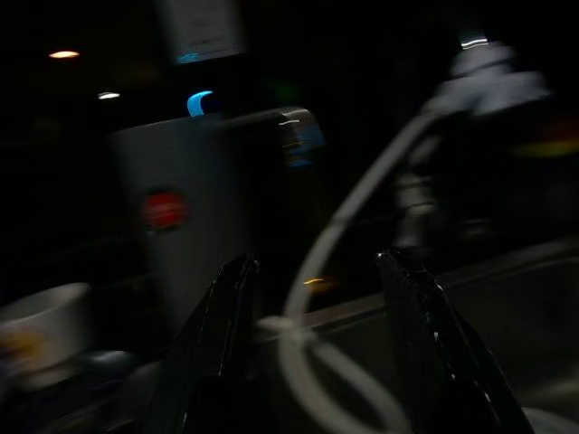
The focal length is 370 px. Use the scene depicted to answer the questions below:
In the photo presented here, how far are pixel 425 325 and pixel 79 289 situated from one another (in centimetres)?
42.6

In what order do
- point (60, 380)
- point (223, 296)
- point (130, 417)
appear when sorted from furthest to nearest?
point (60, 380), point (130, 417), point (223, 296)

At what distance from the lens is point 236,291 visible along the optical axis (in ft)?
0.281

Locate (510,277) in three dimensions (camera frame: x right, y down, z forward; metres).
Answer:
(0.280, 0.082, 0.473)

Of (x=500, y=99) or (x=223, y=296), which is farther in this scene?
(x=500, y=99)

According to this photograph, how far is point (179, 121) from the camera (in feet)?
1.107

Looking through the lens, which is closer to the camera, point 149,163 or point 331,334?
point 149,163

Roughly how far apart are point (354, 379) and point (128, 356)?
24.2 cm

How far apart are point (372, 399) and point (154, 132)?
33.6 centimetres

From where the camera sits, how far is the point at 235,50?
0.460 meters

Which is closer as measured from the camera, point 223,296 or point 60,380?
point 223,296

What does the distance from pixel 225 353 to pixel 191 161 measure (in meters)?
0.299

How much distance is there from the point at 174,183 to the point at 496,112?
0.963 ft

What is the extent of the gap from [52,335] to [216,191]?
0.219m

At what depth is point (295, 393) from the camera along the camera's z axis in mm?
337

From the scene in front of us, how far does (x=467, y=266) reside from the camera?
0.484 meters

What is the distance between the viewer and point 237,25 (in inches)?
17.90

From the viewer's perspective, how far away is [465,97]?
302mm

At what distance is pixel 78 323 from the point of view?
1.248 ft

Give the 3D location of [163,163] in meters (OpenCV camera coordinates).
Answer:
(-0.122, -0.048, 0.344)

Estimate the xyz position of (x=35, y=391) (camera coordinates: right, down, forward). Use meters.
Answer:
(-0.257, 0.177, 0.364)

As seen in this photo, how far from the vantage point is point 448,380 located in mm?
66

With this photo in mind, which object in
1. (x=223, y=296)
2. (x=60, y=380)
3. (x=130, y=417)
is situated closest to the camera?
(x=223, y=296)
